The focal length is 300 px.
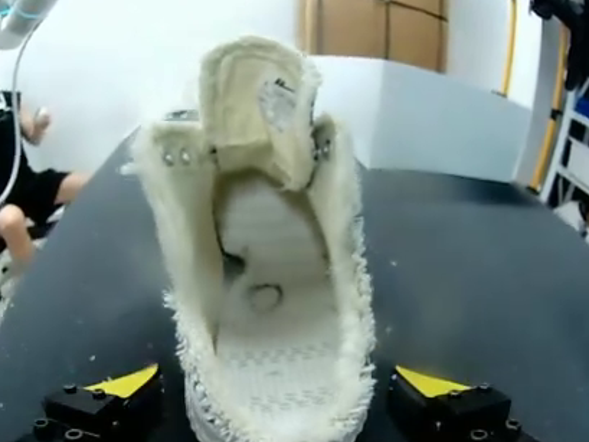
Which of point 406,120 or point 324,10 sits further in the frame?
point 324,10

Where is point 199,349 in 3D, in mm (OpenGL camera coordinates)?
(-30, -40, -87)

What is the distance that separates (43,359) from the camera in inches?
4.55

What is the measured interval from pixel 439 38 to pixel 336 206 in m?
1.750

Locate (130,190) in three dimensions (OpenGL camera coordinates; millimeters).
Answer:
(-178, 38, -300)

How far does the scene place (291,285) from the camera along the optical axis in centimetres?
17.1

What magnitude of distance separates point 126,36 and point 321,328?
1.601 m

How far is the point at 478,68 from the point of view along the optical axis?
1218 millimetres

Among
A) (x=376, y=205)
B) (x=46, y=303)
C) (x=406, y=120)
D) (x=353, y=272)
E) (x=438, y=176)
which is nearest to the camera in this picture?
(x=353, y=272)

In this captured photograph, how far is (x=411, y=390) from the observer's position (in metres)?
0.081

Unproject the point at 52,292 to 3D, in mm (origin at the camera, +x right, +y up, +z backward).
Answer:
(-170, -44, -161)

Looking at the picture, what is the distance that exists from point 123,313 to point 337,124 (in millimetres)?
155

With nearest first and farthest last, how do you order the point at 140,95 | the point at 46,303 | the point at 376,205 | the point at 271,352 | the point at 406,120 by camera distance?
1. the point at 271,352
2. the point at 46,303
3. the point at 376,205
4. the point at 406,120
5. the point at 140,95

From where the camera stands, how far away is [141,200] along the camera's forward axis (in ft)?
0.913

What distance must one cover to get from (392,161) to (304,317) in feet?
0.964

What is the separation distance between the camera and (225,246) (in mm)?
200

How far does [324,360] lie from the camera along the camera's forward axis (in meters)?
0.126

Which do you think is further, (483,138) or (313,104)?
(483,138)

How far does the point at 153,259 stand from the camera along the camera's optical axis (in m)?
0.199

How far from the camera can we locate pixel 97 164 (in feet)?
4.540

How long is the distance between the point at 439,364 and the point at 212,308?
12.4 cm

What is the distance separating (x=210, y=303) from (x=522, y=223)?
14.26 inches

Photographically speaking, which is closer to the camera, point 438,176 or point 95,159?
point 438,176
